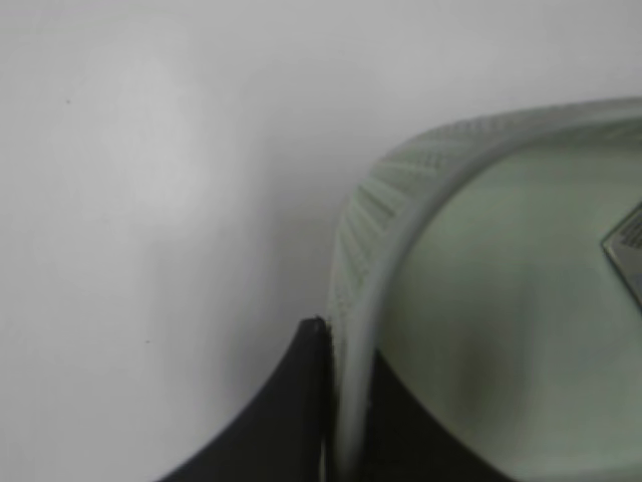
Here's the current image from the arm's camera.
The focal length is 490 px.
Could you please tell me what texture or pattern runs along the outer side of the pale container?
Ridges or thin ribbed lines
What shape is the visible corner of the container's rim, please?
Rounded, like a smooth curve
is the surface at (331, 260) nearer to camera compared to the surface at (441, 315)
nope
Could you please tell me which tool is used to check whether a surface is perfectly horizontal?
A spirit level
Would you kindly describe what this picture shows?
A blurry close-up shows part of a pale, ribbed container with a rounded rim on a light surface, with dark gripper fingers at the bottom and a dark-faced object partly visible inside at the right edge.
